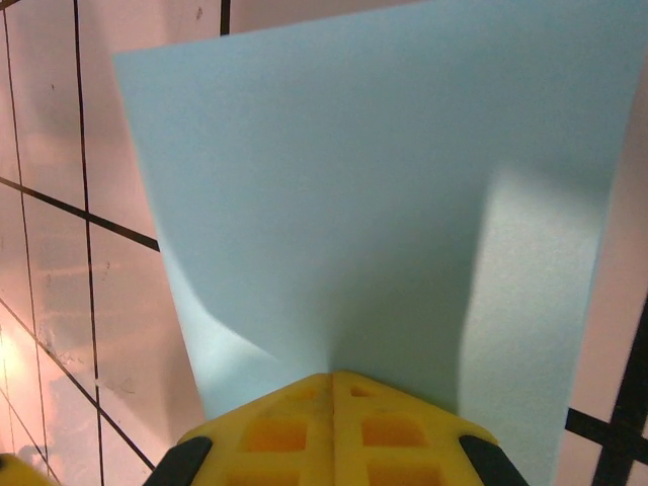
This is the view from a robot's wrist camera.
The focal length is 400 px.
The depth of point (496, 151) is 6.5 cm.
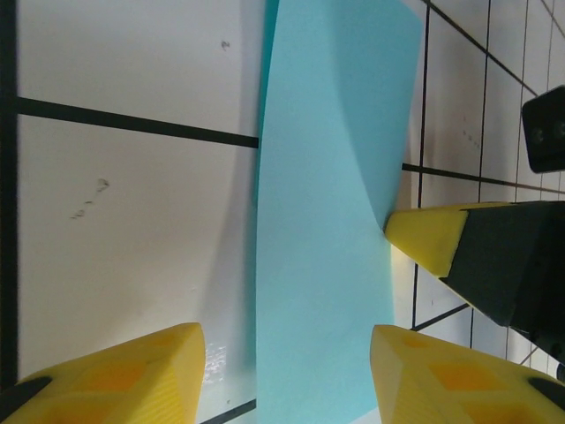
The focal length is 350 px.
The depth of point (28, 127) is 8.3 cm.
